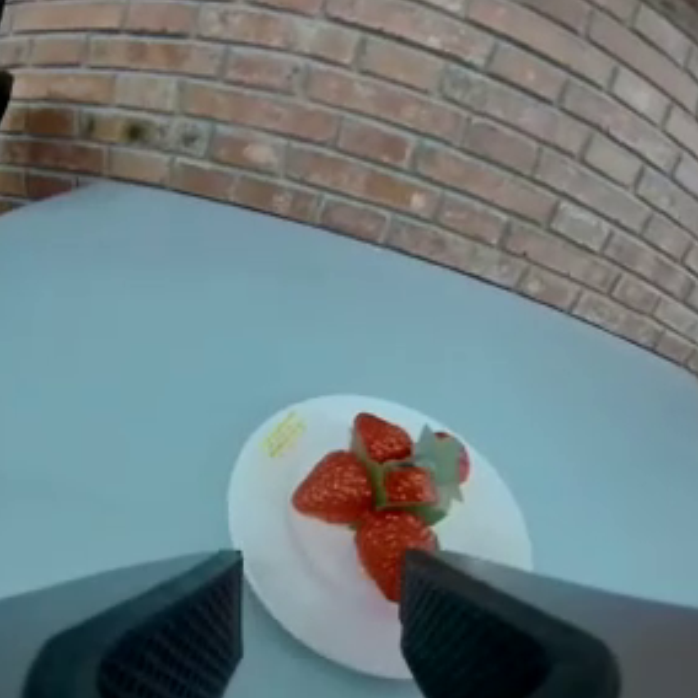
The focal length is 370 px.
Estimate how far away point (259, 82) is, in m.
0.429
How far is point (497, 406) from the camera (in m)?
0.292
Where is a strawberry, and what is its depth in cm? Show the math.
Location: (384, 539)
Edges: (369, 575), (413, 516)
Apparent span = sqrt((413 - 369)**2 + (575 - 516)**2) = 74 px
Real span ~ 2.8 cm
Depth = focal length * real span / apparent span = 370 * 2.8 / 74 = 14.0 cm
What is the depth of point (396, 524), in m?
0.137
